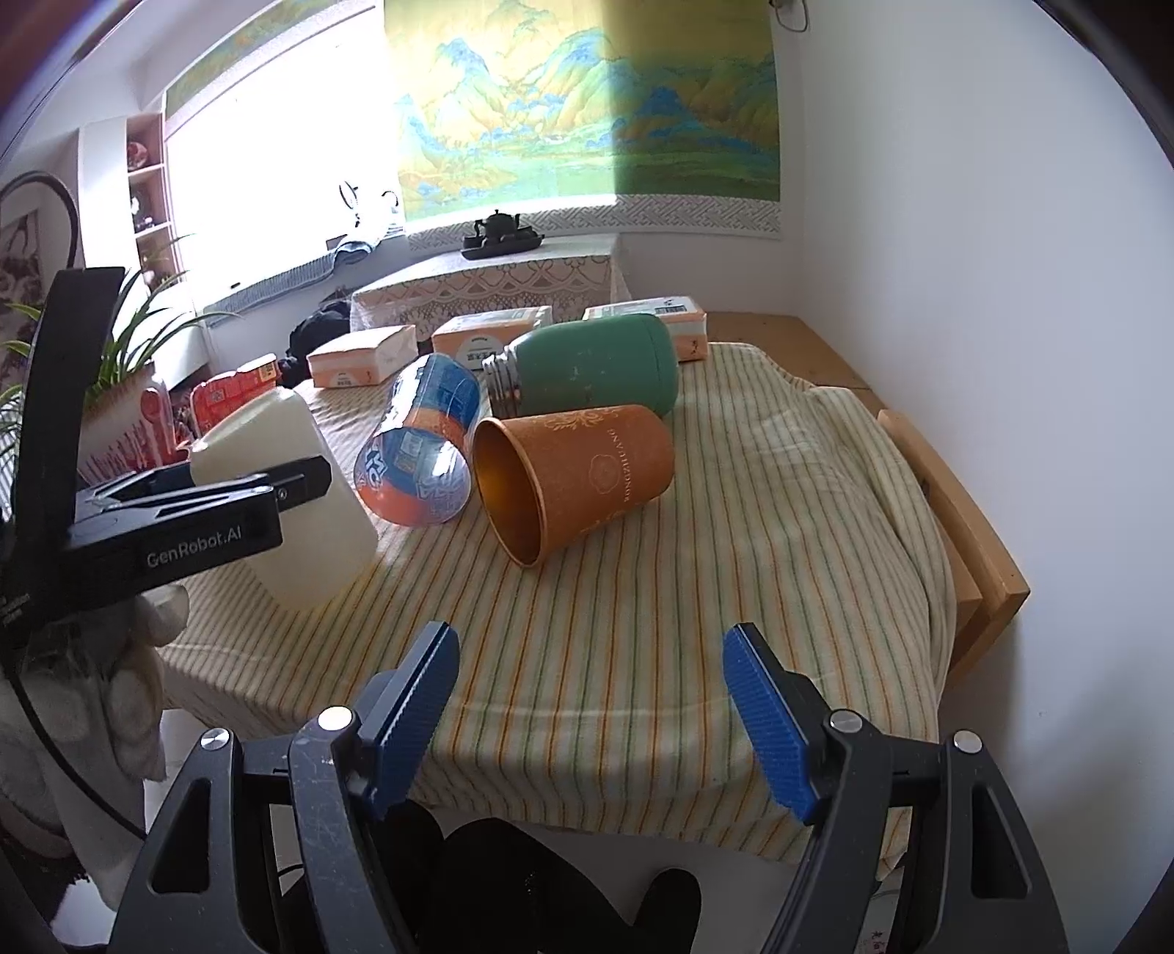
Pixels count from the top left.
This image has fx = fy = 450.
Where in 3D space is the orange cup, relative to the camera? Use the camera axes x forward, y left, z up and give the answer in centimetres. (18.4, 1.5, 1.3)
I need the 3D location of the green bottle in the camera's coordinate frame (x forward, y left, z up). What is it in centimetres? (27.8, -2.1, 9.5)
